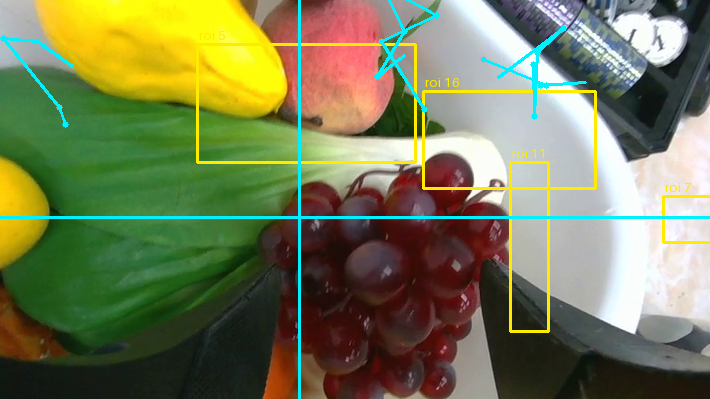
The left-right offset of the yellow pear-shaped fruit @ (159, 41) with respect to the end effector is 78 mm left.
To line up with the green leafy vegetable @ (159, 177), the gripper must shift left.
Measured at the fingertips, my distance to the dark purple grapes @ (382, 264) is 10 mm.
